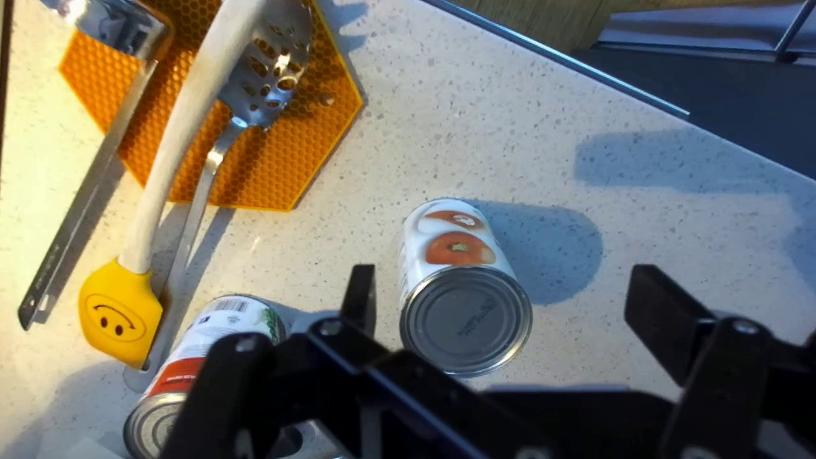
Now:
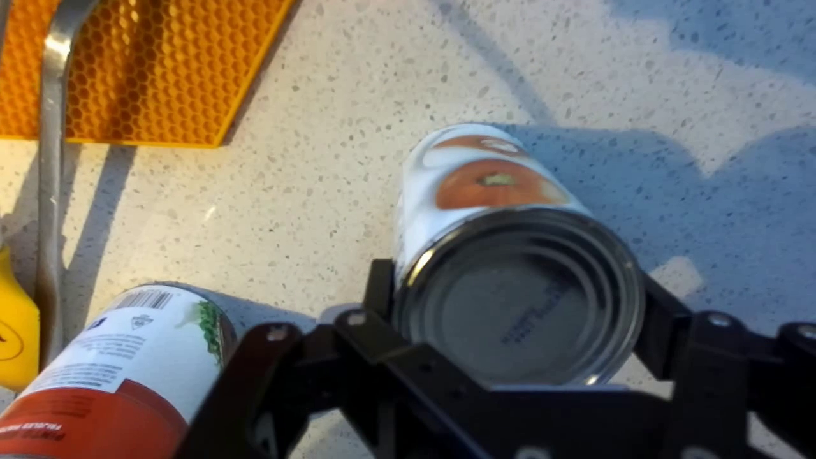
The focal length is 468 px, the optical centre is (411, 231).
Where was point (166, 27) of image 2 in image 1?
[268, 141]
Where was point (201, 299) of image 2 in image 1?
[266, 307]
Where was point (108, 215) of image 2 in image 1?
[211, 249]
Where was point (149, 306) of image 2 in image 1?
[236, 310]
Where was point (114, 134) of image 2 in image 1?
[226, 200]
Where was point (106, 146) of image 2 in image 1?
[217, 207]
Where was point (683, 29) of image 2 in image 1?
[584, 154]
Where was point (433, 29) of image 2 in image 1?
[429, 148]
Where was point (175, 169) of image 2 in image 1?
[259, 222]
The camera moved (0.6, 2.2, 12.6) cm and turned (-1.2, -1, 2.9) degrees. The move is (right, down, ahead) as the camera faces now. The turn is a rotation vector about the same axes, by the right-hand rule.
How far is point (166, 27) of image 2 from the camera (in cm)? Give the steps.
Same point in image 1: (268, 141)
Lens distortion: small
With the camera's turn undone = (268, 141) rotated by (1.2, 1, -2.9) degrees = (272, 138)
Shift in y = 138 - 27 = 111 px
Pixels from centre = 138 - 231 = -93 px
Depth = (focal length * move down - pixels from centre * move ahead) / shift = (468 * 2.2 - (-93) * 12.6) / 111 = (1029.6 - (-1171.8)) / 111 = 2201.4 / 111 = 19.8 cm
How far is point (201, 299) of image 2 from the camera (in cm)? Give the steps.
Same point in image 1: (266, 307)
Lens distortion: small
With the camera's turn undone = (266, 307) rotated by (1.2, 1, -2.9) degrees = (279, 304)
Shift in x = 279 - 201 = 78 px
Pixels from centre = 279 - 411 = -132 px
Depth = (focal length * move right - pixels from centre * move ahead) / shift = (468 * 0.6 - (-132) * 12.6) / 78 = (280.8 - (-1663.2)) / 78 = 1944 / 78 = 24.9 cm
